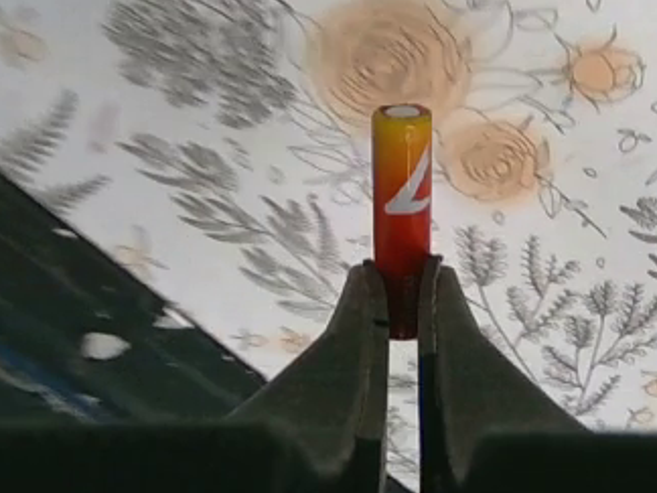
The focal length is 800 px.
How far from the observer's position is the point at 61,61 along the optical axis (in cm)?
20.7

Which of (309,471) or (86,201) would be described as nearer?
(309,471)

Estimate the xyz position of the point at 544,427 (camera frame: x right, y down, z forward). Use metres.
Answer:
(0.022, 0.018, 0.079)

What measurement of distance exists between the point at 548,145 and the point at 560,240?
0.119 ft

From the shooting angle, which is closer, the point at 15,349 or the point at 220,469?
the point at 220,469

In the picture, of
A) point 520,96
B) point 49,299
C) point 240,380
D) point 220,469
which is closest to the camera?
point 220,469

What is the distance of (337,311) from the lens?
0.391ft

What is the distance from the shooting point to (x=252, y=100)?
210 mm

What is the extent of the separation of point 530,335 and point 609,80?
0.326 ft

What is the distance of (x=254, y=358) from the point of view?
28.1 centimetres

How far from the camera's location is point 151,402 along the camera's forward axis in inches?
12.00

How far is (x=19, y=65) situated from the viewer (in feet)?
0.687

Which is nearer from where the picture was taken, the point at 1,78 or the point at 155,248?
the point at 1,78

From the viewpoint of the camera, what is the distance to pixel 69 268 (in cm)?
26.1

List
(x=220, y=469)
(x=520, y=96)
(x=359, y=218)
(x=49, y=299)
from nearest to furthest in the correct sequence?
(x=220, y=469), (x=520, y=96), (x=359, y=218), (x=49, y=299)

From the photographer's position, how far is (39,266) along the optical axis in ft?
0.857

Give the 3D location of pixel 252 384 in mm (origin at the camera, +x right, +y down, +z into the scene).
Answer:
(-26, 48, 293)

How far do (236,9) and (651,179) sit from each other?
0.123 metres

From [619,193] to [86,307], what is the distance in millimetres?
173

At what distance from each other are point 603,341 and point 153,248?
15.0 centimetres

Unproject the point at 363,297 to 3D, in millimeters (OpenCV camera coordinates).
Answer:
(6, 8, 125)

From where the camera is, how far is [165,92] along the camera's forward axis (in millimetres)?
211
